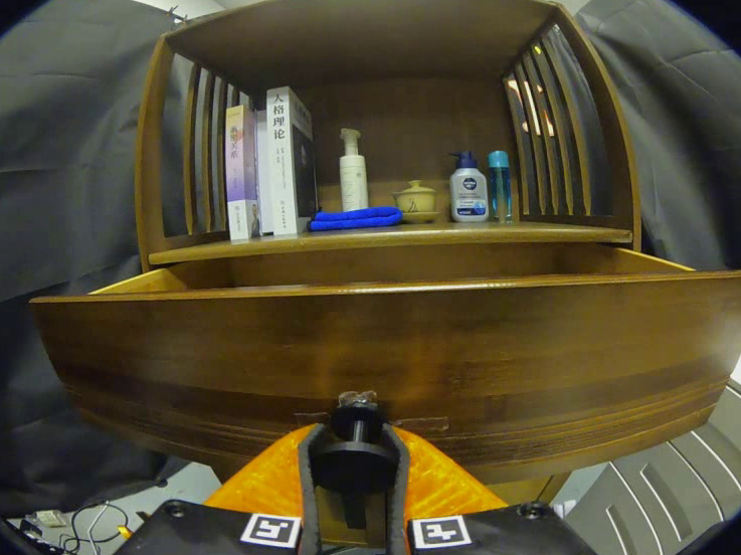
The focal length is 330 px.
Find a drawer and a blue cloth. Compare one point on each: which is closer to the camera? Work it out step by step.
Drawer: at (544, 354), depth ≈ 13.1 cm
Blue cloth: at (330, 220), depth ≈ 46.4 cm
Comparison: 13.1 < 46.4
Answer: drawer
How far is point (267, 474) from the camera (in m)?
0.095
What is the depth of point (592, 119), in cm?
27.0
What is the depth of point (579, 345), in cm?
12.8
